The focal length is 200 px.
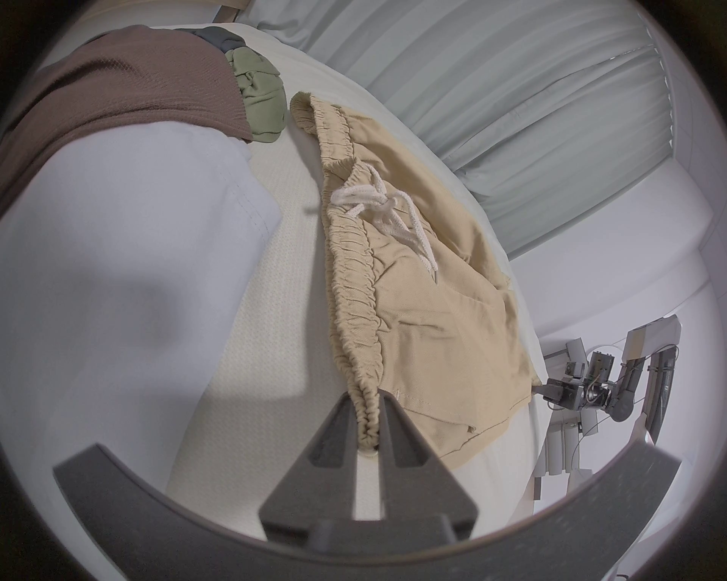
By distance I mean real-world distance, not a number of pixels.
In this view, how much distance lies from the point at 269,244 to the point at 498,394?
0.286 meters

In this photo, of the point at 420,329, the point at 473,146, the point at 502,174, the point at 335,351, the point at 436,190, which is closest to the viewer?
the point at 335,351

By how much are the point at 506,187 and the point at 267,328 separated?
1702 millimetres

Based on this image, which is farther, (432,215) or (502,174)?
(502,174)

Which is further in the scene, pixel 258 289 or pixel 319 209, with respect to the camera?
pixel 319 209

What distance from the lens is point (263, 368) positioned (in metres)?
0.074

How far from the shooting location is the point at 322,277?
0.377 ft

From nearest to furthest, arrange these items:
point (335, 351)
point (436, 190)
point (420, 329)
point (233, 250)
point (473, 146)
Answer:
point (233, 250) < point (335, 351) < point (420, 329) < point (436, 190) < point (473, 146)

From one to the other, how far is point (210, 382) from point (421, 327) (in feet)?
0.385

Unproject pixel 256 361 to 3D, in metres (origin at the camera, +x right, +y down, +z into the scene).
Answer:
(-0.045, 0.029, 0.074)

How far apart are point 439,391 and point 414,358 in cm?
3.3

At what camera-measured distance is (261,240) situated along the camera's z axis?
0.293 feet

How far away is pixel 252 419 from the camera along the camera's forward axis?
0.204ft

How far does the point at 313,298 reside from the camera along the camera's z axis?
0.347ft

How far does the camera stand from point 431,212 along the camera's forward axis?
190 mm

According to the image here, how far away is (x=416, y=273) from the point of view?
0.141m

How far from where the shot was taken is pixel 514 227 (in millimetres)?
1456

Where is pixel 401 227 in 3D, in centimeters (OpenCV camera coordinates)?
(3.0, -5.0, 15.0)

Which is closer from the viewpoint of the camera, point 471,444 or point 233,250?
point 233,250

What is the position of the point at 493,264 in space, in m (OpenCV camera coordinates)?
(0.196, -0.041, 0.261)

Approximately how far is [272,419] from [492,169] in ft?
5.181

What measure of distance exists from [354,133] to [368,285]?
0.136 metres

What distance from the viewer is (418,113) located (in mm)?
806
